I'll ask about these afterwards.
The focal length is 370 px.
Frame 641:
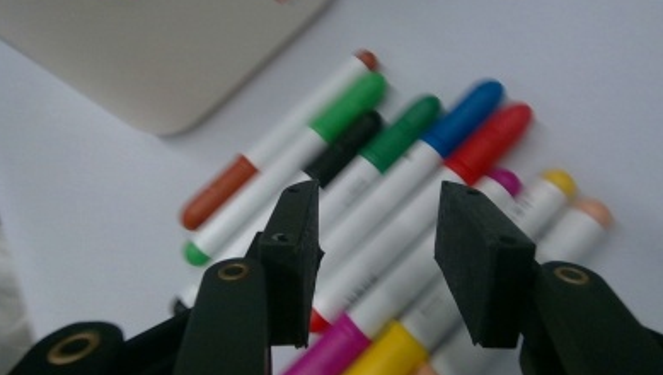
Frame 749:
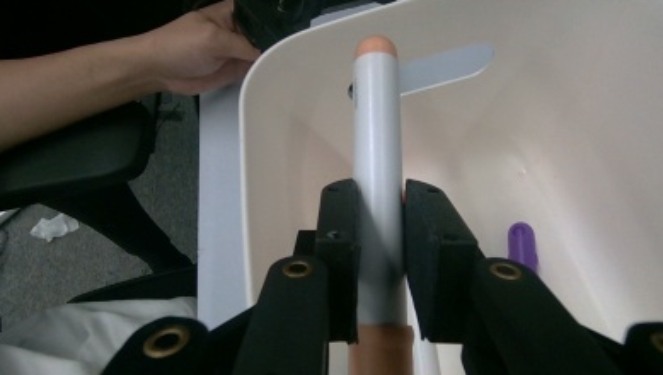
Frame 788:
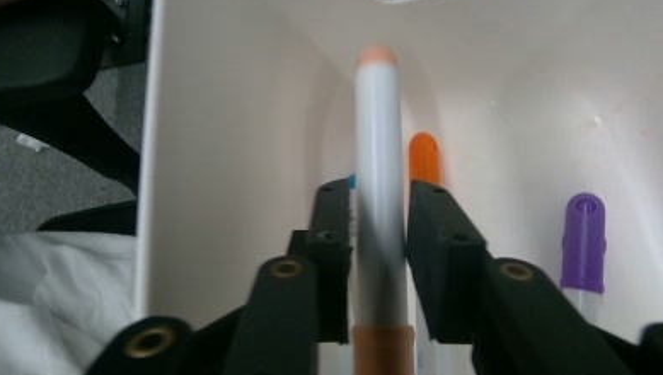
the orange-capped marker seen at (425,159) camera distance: 7.4 in.
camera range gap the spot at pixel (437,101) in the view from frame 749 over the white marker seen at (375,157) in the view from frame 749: 4.6 in.
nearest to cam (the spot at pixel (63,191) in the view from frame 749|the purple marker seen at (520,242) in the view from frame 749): The purple marker seen at (520,242) in the view from frame 749.
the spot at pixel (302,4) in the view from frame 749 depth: 10.1 in.
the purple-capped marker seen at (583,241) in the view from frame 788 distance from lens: 6.5 in.
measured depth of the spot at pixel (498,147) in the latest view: 7.7 in.
